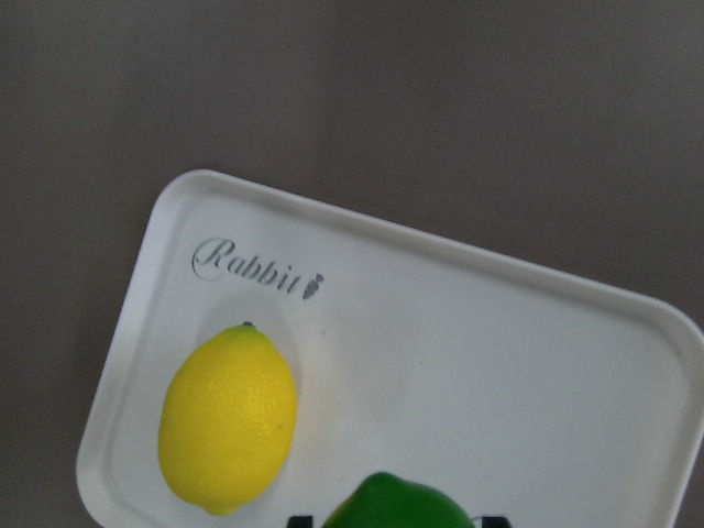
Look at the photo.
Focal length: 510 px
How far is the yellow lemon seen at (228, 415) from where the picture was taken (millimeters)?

~238mm

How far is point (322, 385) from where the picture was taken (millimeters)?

~279mm

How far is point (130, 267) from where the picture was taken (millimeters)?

~329mm

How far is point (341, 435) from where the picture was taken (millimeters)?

~273mm

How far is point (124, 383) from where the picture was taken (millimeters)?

~318mm

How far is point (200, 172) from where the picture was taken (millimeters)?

~304mm

